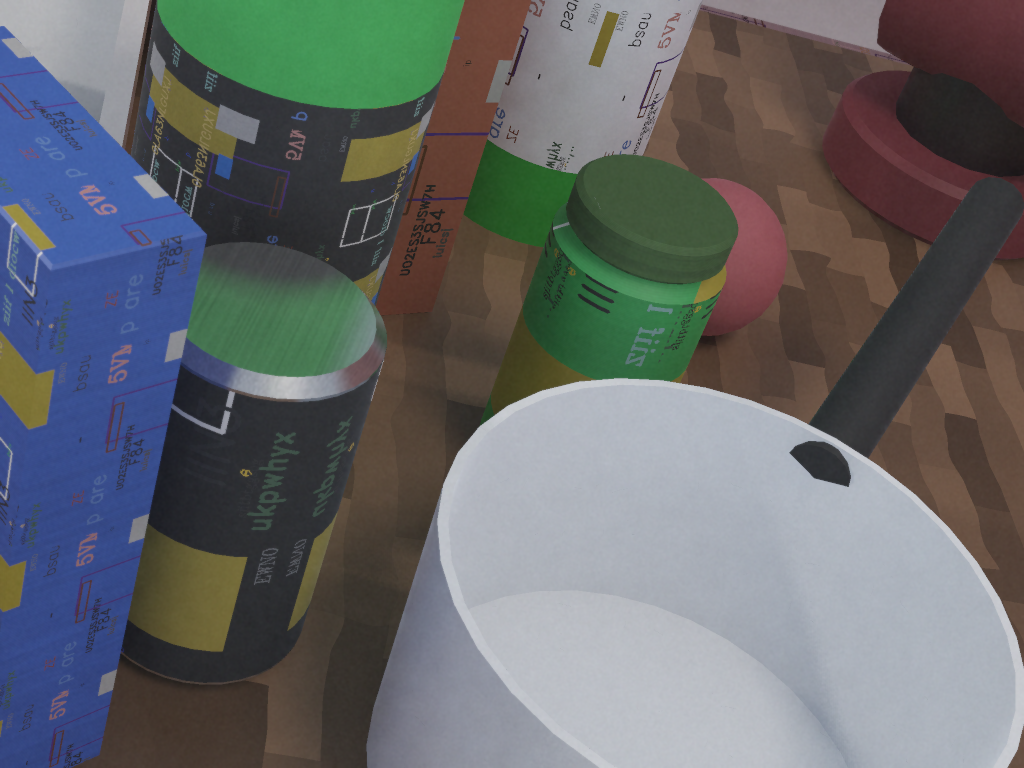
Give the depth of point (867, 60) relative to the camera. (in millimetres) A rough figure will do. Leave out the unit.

999

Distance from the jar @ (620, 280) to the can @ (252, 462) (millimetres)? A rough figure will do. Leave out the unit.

156

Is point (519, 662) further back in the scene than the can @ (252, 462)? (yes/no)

Yes.

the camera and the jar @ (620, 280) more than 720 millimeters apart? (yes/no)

No.

